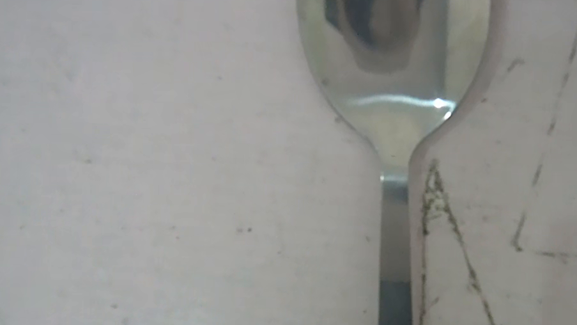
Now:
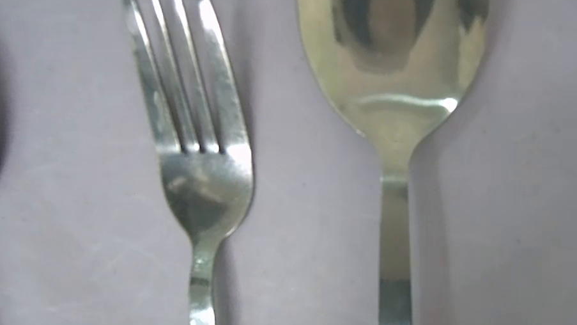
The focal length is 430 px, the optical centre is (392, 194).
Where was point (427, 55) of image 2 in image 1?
moved
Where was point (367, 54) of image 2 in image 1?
moved
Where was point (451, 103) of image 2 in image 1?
moved
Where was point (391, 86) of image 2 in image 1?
moved
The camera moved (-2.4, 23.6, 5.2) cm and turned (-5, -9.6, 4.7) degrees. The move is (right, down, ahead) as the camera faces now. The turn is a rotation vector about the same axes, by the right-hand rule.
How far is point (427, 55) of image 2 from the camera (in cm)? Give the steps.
In image 1: it moved, so can't triangulate
Depth by eye: about 8.5 cm
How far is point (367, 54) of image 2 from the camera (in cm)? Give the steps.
In image 1: it moved, so can't triangulate
Depth by eye: about 8.5 cm
